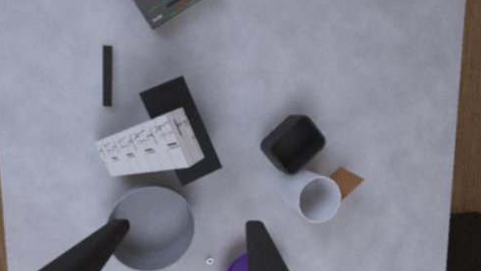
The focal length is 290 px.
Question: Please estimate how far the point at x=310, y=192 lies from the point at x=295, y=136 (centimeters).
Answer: Around 11.0 centimeters

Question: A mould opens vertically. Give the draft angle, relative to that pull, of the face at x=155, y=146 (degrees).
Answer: Around 32 degrees

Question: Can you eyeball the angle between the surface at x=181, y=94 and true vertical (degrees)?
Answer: Around 90 degrees

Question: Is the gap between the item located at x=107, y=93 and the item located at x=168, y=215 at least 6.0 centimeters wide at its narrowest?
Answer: Yes

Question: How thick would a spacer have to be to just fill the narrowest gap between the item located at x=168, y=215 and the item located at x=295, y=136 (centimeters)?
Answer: Around 15.2 centimeters

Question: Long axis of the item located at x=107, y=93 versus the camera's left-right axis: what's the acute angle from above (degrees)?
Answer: Around 87 degrees

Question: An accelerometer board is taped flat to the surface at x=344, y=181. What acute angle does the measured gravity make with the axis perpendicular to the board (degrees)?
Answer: Around 75 degrees

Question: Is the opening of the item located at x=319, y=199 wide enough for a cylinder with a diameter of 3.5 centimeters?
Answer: Yes

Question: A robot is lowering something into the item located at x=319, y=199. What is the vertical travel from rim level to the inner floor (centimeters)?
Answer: Around 7.3 centimeters

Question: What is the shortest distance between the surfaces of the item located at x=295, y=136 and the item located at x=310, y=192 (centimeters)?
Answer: Around 0.6 centimeters

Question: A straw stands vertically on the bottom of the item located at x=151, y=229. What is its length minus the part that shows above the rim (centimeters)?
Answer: Around 4.8 centimeters

